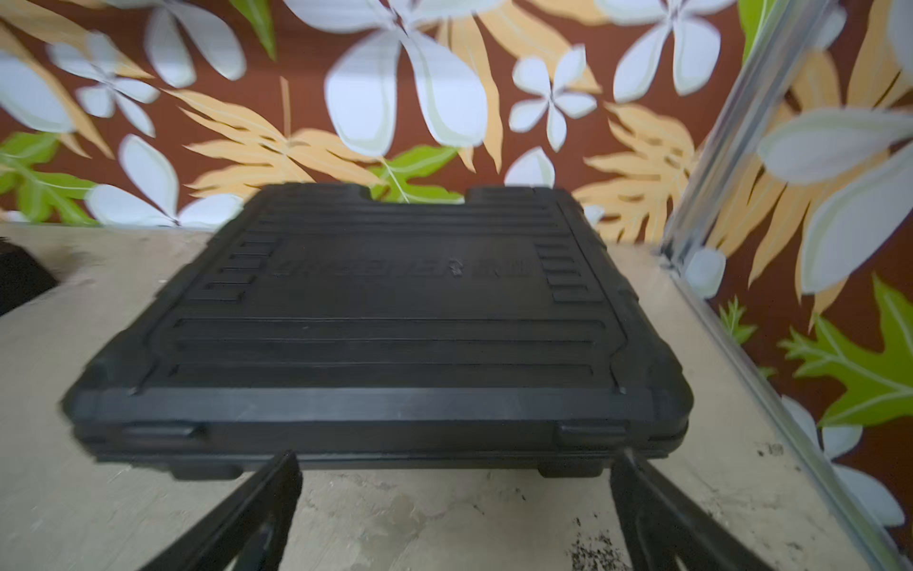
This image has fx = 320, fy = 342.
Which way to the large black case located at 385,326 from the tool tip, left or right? Left.
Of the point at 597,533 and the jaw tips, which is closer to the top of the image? The jaw tips.
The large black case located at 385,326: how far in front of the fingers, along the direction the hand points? Around 11.8 centimetres.
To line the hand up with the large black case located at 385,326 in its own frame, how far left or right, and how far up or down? 4.8 centimetres to the left; 3.2 centimetres down.
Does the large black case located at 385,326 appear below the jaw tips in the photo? No.
